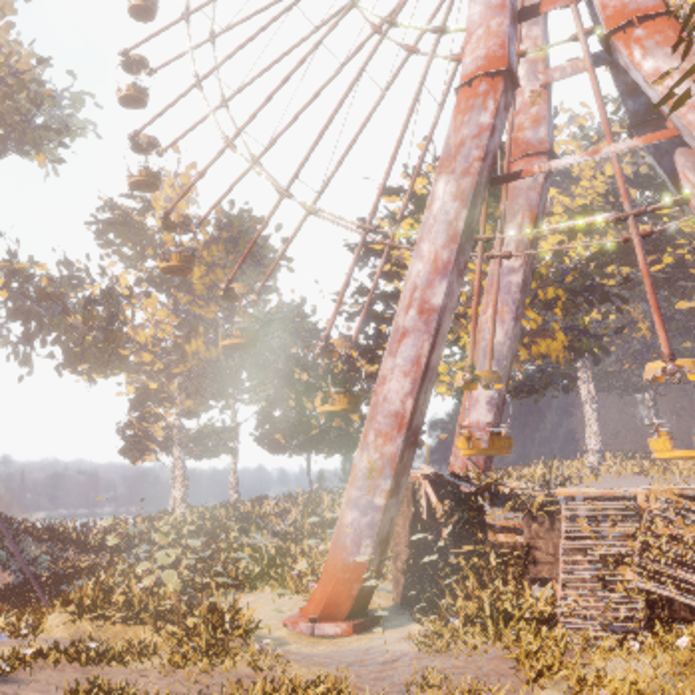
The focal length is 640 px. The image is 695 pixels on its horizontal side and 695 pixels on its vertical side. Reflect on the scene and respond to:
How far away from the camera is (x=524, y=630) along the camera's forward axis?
51.4 ft

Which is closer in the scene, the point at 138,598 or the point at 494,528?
the point at 138,598

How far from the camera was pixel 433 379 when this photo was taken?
61.4 feet

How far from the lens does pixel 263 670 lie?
12.7 m

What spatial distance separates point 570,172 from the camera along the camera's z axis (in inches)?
2491

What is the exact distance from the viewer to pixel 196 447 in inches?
2303

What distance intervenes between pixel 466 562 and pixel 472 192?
413 inches

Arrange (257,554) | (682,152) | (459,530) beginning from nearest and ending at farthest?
(459,530)
(682,152)
(257,554)

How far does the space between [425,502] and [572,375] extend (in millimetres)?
16013

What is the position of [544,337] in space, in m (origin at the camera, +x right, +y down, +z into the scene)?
(8.83, -0.57, 29.92)

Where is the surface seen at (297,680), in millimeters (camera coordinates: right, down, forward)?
(-946, 5892, 11827)

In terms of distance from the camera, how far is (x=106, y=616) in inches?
663

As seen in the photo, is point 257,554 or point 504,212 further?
point 257,554

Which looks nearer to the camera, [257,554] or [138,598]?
[138,598]

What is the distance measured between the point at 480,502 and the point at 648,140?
10.8m

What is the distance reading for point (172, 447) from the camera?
181ft

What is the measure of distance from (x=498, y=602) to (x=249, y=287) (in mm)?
16045

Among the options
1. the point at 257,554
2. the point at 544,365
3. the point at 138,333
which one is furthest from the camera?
the point at 138,333

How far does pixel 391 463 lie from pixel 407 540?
3.35 meters

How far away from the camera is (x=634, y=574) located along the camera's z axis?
15187mm

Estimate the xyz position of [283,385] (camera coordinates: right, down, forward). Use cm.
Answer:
(-600, 328, 5821)

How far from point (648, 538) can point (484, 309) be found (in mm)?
10826

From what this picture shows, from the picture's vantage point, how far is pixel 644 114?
74.2ft
